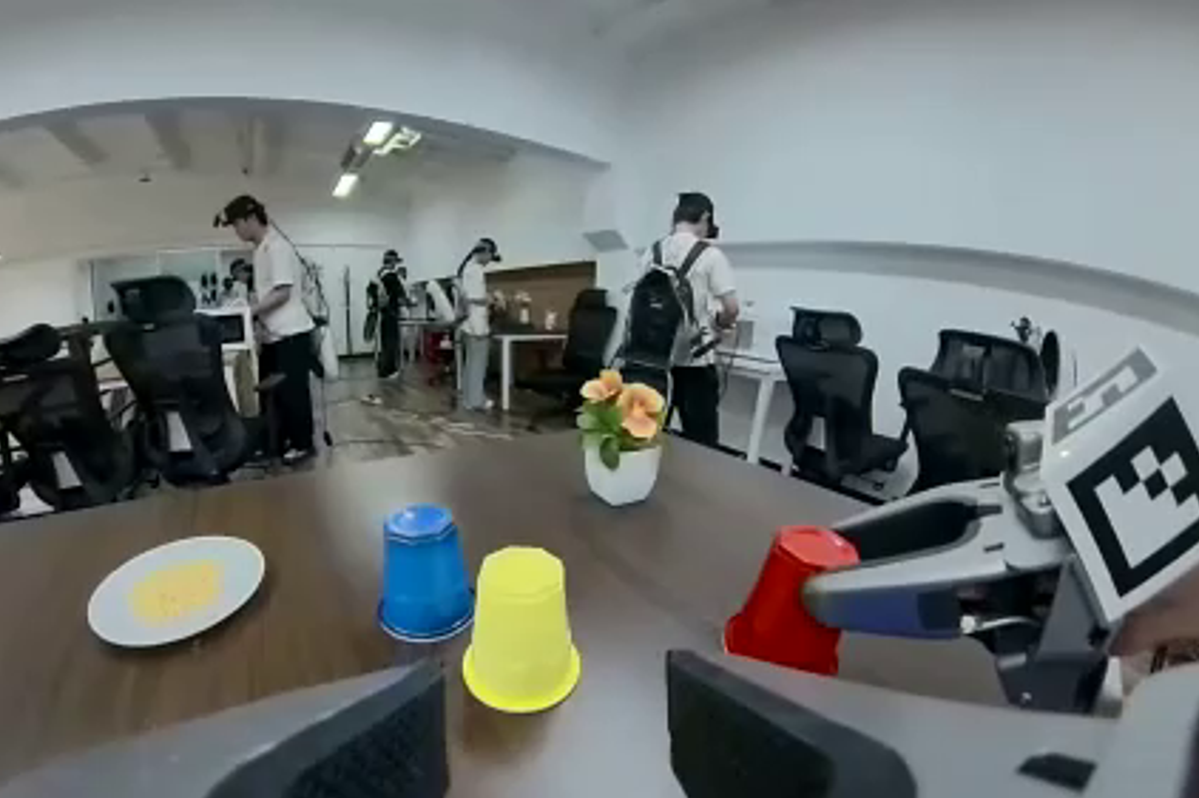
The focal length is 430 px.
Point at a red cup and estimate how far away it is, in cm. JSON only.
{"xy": [774, 629], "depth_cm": 20.6}
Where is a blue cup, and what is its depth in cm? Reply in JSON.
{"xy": [424, 603], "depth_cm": 27.4}
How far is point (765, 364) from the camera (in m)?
2.104
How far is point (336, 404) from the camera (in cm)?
401.9
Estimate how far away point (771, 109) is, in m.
1.969
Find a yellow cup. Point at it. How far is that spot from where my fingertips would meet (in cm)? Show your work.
Where the fingertips would meet: at (579, 641), depth ≈ 11.0 cm
Yellow cup: at (521, 663), depth ≈ 22.3 cm
Ahead = object depth − fingertip depth = 22.3 − 11.0 = 11.3 cm
Right of the fingertips ≈ -2.4 cm
Down from the fingertips ≈ 6.8 cm
Total distance = √(ahead² + right² + down²) = √(11.3² + (-2.4)² + 6.8²) = 13.4 cm
